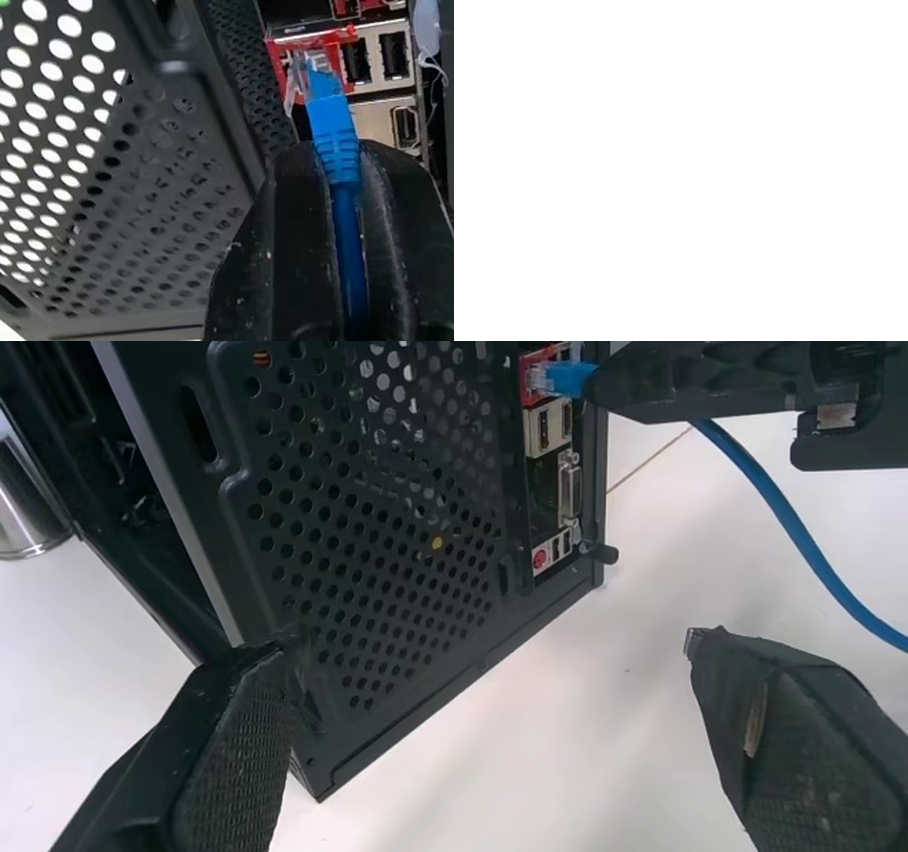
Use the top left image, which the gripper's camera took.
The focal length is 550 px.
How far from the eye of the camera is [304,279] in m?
0.06

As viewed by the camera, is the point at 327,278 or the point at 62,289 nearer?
the point at 327,278

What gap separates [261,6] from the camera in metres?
0.11

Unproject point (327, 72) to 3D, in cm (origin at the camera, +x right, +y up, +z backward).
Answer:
(2.2, 2.2, -11.7)

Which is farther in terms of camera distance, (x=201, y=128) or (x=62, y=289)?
(x=62, y=289)

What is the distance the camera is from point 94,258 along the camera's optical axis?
0.595 ft

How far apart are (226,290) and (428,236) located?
0.082 ft

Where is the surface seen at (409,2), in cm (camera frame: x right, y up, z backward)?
(3.8, 3.5, -10.8)

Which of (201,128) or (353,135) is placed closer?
(353,135)

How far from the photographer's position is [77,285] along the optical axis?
19.3cm

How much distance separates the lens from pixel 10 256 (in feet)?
0.57

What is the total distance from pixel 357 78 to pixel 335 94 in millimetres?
17

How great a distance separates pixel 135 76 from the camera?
0.400 feet

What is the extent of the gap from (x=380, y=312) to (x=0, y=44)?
9.4 centimetres

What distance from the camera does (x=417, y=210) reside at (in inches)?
2.68

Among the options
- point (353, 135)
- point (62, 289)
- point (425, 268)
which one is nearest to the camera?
point (425, 268)

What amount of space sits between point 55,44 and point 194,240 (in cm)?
7.7

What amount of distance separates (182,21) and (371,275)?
67 millimetres

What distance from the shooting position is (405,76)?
12.2 cm

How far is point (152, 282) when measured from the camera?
0.631 ft

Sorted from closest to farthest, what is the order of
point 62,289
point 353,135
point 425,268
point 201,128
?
point 425,268
point 353,135
point 201,128
point 62,289

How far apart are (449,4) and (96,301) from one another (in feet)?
0.51

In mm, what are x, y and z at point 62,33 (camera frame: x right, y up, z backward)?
(-34, 28, -113)
